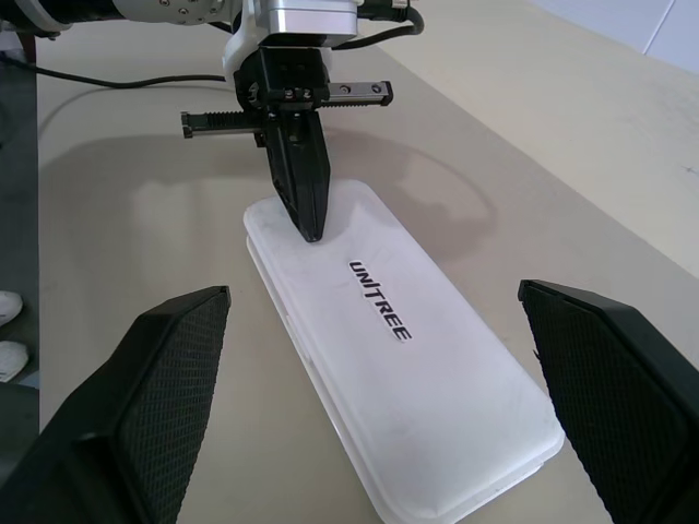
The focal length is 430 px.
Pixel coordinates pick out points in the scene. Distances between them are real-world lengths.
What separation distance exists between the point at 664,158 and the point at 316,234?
34.0cm

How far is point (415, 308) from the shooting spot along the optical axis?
234 mm

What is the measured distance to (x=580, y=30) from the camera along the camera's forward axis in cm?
60.6

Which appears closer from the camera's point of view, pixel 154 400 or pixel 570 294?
pixel 154 400

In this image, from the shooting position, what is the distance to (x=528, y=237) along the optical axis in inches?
11.61

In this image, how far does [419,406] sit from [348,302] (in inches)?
2.59

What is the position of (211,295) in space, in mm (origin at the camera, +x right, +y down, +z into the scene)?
(-29, 7, 92)

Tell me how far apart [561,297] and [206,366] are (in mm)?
73

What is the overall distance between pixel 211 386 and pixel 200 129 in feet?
0.643

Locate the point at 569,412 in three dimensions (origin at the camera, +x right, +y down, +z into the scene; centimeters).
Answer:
(4.3, 2.9, 8.1)

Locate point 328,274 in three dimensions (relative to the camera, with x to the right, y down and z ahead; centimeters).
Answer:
(-0.9, 0.7, 24.7)

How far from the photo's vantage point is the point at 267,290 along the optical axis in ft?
0.814

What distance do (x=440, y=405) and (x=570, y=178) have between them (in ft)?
0.810

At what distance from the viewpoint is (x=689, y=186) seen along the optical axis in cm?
35.3

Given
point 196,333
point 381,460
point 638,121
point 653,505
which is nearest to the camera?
point 653,505

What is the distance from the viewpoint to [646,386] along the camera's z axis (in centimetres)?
6.2

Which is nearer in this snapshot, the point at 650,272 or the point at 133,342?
the point at 133,342

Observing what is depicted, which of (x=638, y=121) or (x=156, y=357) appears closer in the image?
(x=156, y=357)

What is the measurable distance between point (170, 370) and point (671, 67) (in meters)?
0.681

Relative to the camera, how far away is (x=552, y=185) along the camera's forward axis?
0.342 m

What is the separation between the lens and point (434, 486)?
0.570 feet

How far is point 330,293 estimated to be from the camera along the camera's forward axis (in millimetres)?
239

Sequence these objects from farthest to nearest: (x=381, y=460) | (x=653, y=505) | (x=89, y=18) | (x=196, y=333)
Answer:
(x=89, y=18)
(x=381, y=460)
(x=196, y=333)
(x=653, y=505)
